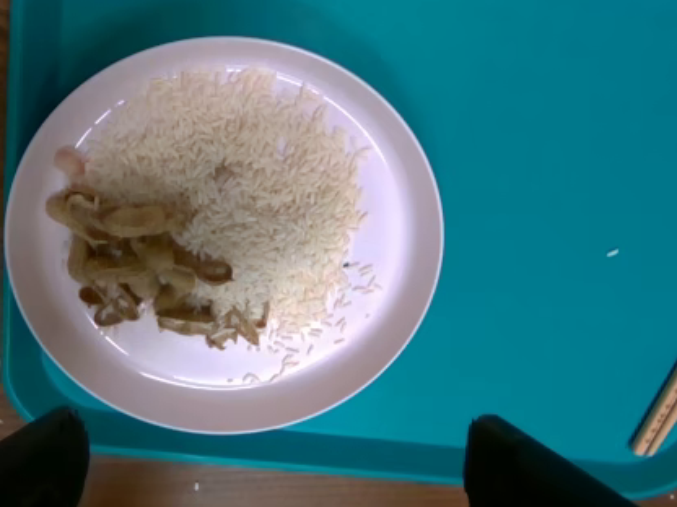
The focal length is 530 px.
Which direction, right or left, gets the rice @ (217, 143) over to the teal tray @ (586, 75)? -> right
Toward which side of the image, left or right, must the white plate @ (181, 384) move to be horizontally centred? -> right
Which way does the white plate @ (181, 384) have to go in the picture to reach the rice? Up or down? -> up
Hey, quick question: would the white plate @ (181, 384) be narrow enough for the gripper if the fingers open to 40 cm? -> yes
In the displayed image, does the white plate @ (181, 384) lie down or up relative to the teal tray @ (586, 75)? -> down
